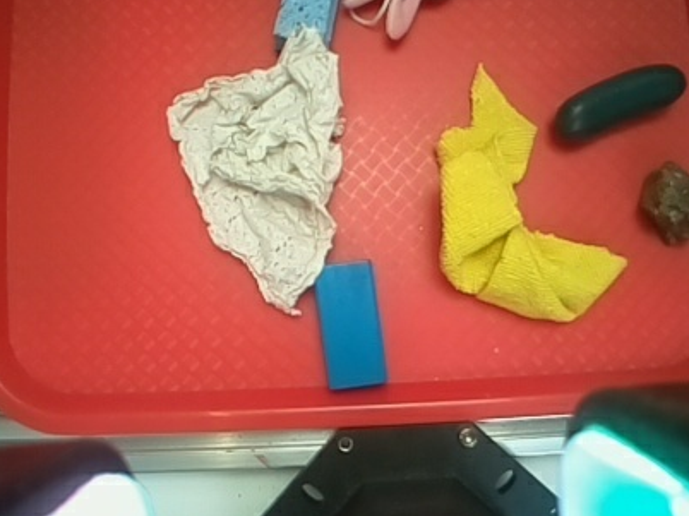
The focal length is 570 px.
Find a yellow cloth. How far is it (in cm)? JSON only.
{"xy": [511, 223], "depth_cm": 27.3}
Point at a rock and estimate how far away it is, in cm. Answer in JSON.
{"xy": [676, 203], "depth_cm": 27.0}
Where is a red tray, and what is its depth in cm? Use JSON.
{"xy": [50, 369], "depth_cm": 29.5}
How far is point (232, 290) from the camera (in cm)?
29.9
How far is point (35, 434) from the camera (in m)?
0.291
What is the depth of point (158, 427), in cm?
27.9
